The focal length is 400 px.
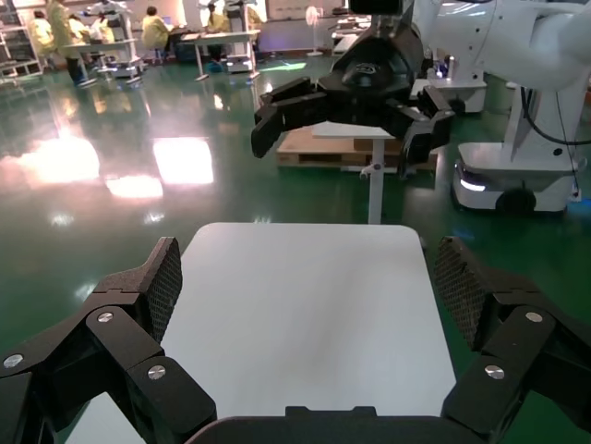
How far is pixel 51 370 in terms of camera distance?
0.303 feet

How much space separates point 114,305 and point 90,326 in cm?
1.2

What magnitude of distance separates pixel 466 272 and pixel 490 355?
49mm

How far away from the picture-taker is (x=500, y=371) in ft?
0.280

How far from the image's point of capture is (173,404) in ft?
0.253

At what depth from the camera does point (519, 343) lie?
0.310ft

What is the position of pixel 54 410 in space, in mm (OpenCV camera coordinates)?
(-59, 46, 94)

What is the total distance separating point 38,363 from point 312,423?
2.57 inches

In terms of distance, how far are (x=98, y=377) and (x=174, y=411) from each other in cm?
3.8

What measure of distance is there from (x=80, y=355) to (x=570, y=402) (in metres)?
0.123

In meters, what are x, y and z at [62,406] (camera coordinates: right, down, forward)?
(-0.058, 0.046, 0.097)

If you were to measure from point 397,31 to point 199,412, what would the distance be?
0.342 m

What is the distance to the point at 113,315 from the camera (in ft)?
0.340

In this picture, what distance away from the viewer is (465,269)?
0.137 m

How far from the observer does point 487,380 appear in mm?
83

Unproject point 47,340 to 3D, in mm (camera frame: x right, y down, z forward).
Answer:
(-62, 30, 97)

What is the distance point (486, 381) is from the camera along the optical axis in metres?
0.083

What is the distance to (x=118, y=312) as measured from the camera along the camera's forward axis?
10.6 centimetres
